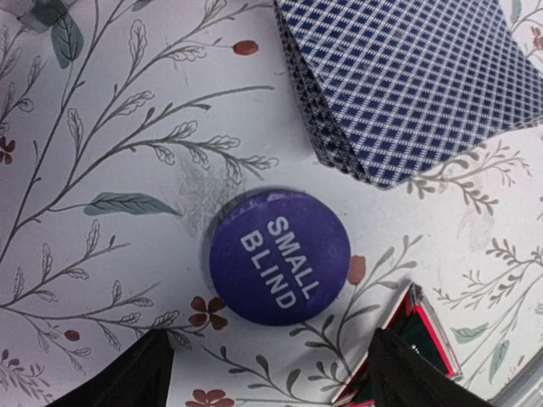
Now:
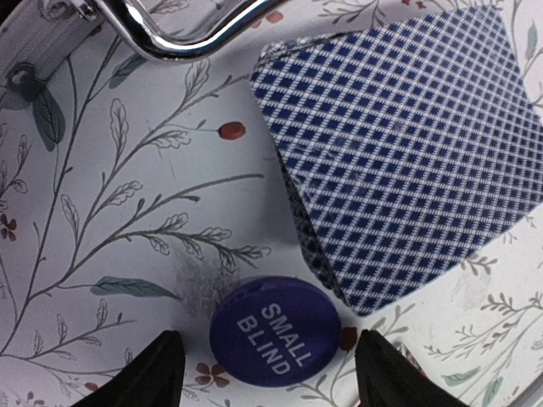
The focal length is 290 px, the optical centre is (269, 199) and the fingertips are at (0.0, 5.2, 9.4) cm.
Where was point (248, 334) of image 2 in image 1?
[252, 255]
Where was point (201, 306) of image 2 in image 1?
[202, 223]
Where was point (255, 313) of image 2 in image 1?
[261, 228]
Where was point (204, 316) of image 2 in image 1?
[204, 236]
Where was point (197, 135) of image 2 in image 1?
[212, 50]
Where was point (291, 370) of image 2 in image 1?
[297, 304]
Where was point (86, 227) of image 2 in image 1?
[90, 140]
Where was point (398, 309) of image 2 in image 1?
[406, 240]
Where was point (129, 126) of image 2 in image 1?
[147, 42]
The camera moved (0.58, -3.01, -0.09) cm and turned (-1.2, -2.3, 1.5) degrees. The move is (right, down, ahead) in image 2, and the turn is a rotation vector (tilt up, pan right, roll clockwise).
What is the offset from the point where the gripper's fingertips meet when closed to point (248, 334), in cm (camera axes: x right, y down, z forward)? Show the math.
Same point in image 1: (252, 255)
Lens distortion: too large to triangulate
Estimated depth: about 9.1 cm
Right of the camera: about -0.7 cm
Down from the camera: about 4.6 cm
From the fingertips = (right, down, depth) - fingertips = (-0.7, 4.6, 9.1) - (0.0, 5.2, 9.4) = (-0.7, -0.6, -0.3) cm
If I closed now, would that point be between the fingertips? yes
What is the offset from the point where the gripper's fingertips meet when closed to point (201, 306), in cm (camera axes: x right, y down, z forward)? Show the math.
Same point in image 1: (202, 223)
Lens distortion: small
With the camera's turn undone = (202, 223) rotated by (1.2, 2.3, -1.5) degrees = (215, 218)
Disparity in y = 218 - 306 = -88 px
Pixels from centre = 218 - 199 = 19 px
Depth = (focal length * move down - pixels from centre * move ahead) / disparity = (290 * (-3.01) - 19 * (-0.09)) / (-88) = (-872.9 - (-1.71)) / (-88) = -871.19 / (-88) = 9.9 cm
Right of the camera: about -2.5 cm
Down from the camera: about 3.9 cm
From the fingertips = (right, down, depth) - fingertips = (-2.5, 3.9, 9.9) - (0.0, 5.2, 9.4) = (-2.5, -1.3, 0.5) cm
If I closed now, would that point be between the fingertips? maybe
